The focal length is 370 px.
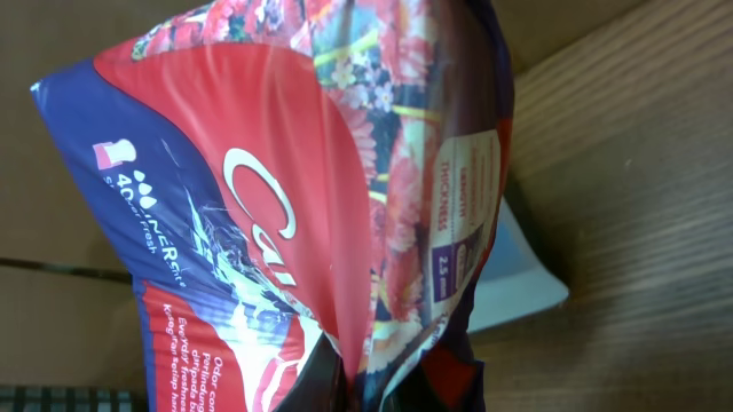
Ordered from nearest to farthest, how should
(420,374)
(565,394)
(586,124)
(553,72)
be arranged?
(420,374) → (565,394) → (586,124) → (553,72)

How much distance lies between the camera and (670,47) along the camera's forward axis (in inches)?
7.99

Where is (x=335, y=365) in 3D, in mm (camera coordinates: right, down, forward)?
(-5, 31, 70)

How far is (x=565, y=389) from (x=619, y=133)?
0.14 meters

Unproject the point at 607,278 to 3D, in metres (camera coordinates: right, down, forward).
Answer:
(0.128, 0.039, 0.193)

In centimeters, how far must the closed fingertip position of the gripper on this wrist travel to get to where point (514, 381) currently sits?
15.8

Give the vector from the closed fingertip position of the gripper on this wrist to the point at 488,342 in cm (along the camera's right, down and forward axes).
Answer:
(7.6, 4.9, 13.1)

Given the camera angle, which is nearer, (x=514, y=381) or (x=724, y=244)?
(x=724, y=244)

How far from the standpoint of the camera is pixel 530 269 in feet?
0.69

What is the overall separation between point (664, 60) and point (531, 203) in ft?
0.34

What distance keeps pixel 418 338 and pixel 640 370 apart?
16.8 cm

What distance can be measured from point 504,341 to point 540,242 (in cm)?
6.3

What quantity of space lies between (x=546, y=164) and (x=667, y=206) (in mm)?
66

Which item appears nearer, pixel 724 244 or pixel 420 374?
pixel 420 374

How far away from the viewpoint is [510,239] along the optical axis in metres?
0.22

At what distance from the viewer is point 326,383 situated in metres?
0.06

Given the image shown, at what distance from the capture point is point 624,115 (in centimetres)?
20.9

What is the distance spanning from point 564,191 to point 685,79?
0.267ft

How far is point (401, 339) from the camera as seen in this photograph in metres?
0.07

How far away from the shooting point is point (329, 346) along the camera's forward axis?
0.08m

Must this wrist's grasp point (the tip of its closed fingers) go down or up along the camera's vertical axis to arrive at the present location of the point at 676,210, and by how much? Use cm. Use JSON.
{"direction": "up", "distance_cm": 3.2}

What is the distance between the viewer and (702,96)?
18.7 centimetres

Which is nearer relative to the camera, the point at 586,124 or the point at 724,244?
the point at 724,244

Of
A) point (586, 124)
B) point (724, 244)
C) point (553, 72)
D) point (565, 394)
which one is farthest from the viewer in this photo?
point (553, 72)

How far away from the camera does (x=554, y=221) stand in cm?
21.9

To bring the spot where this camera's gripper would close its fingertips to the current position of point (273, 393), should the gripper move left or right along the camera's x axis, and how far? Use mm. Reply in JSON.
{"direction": "left", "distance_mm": 31}

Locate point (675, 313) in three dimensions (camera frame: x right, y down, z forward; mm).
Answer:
(145, 50, 171)
